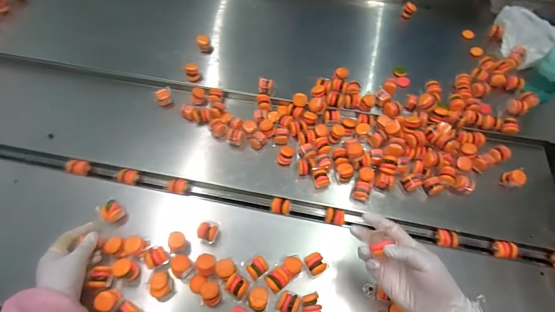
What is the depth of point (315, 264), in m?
0.51
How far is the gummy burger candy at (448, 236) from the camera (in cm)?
57.4
